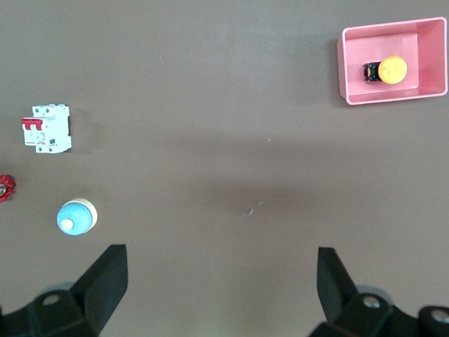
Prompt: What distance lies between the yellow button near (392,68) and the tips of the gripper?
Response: I'd put it at 389 mm.

